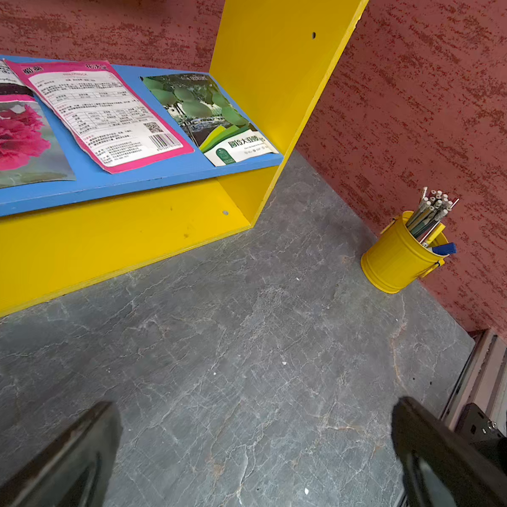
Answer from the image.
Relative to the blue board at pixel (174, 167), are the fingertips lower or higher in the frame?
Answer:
lower
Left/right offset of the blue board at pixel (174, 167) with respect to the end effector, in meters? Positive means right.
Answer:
-0.084
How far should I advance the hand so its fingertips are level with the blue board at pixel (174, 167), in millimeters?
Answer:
241
